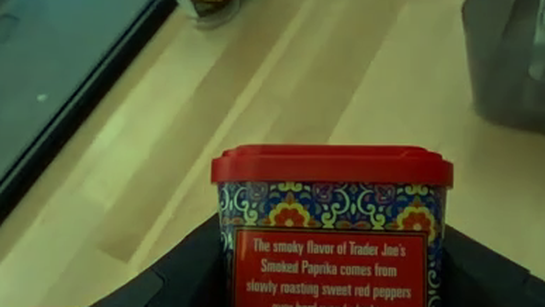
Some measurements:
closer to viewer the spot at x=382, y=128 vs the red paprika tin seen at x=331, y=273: the red paprika tin seen at x=331, y=273
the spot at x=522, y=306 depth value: 63 millimeters
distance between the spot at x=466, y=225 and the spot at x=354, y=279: 220 millimeters
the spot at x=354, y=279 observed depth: 78 millimeters
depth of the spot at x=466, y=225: 272 millimeters
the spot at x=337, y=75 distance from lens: 371 millimeters
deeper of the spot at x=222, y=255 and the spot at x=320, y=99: the spot at x=320, y=99
